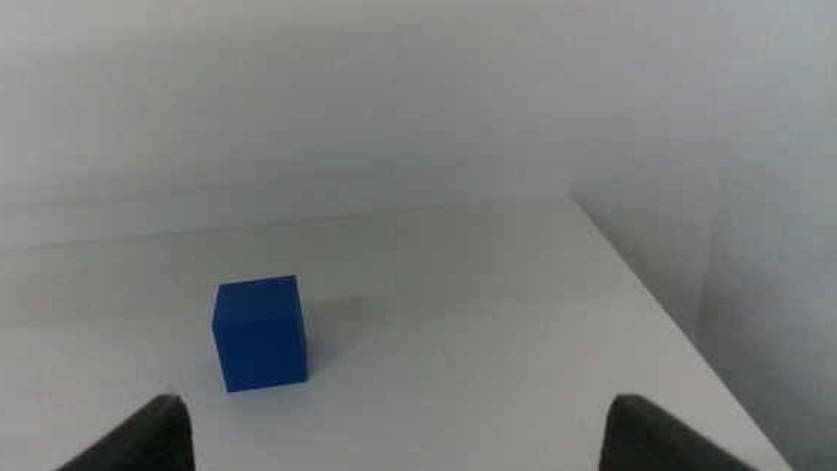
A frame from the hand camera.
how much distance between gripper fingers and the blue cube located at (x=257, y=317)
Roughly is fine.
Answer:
roughly 28 cm
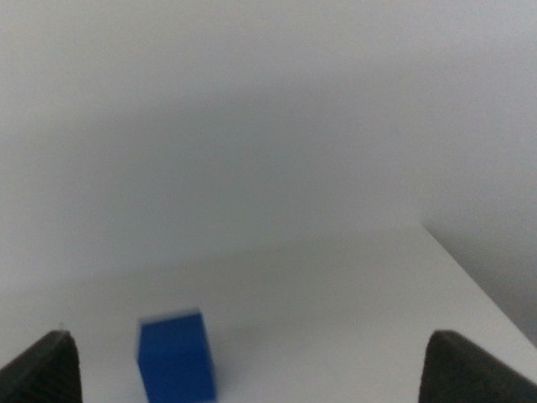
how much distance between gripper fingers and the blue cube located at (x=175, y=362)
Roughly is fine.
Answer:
roughly 29 cm
